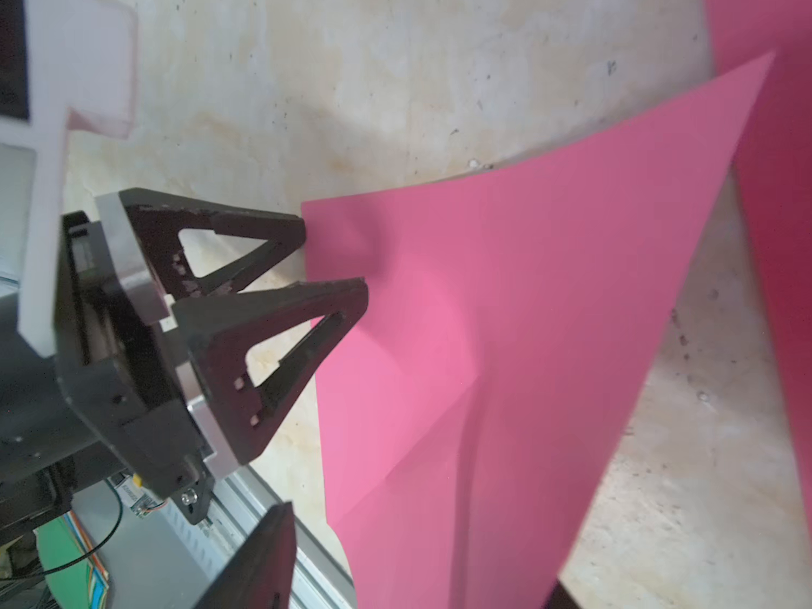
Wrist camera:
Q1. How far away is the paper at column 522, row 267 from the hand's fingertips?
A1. Approximately 98 millimetres

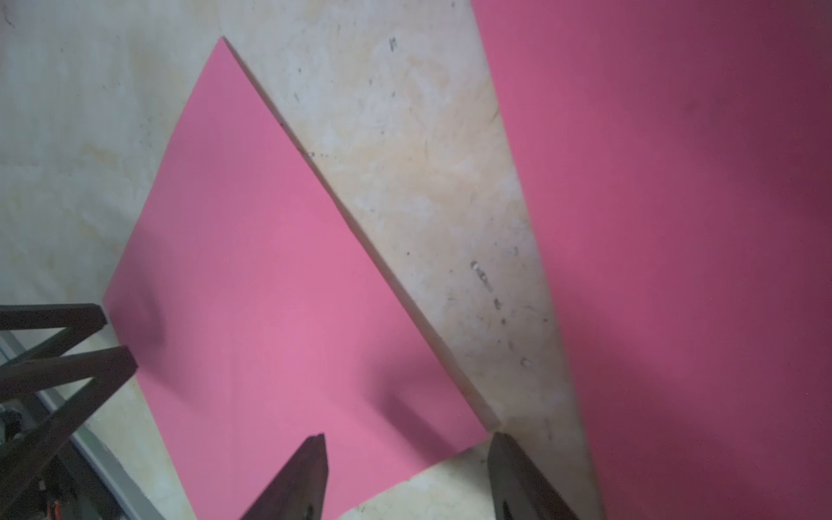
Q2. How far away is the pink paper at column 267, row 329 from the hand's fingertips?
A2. Approximately 80 millimetres

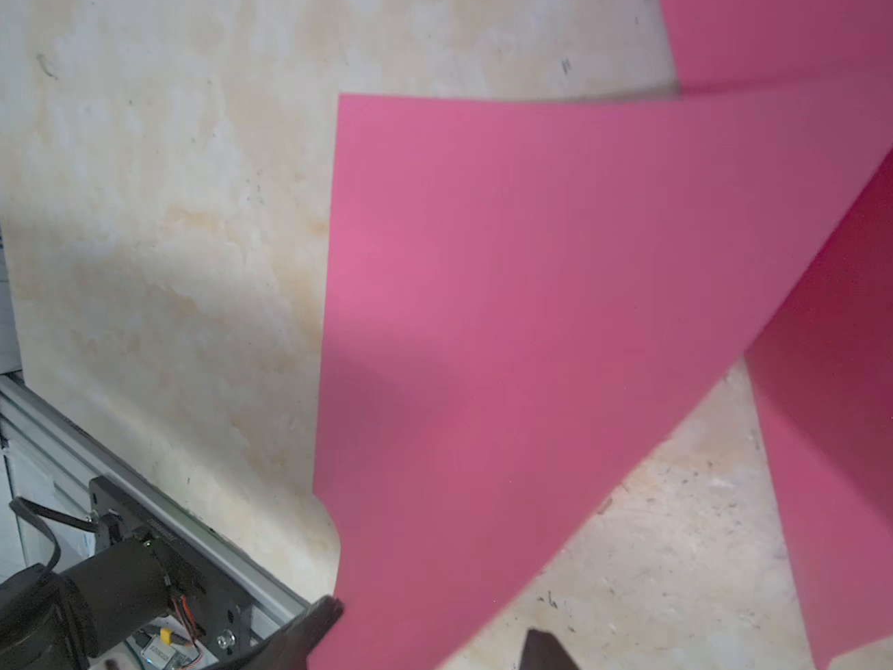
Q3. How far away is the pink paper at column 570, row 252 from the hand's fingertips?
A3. Approximately 123 millimetres

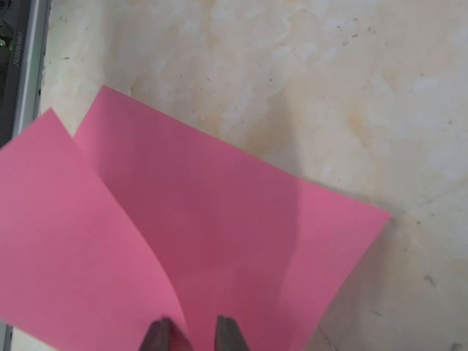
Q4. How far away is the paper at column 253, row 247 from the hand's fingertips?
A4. Approximately 49 millimetres

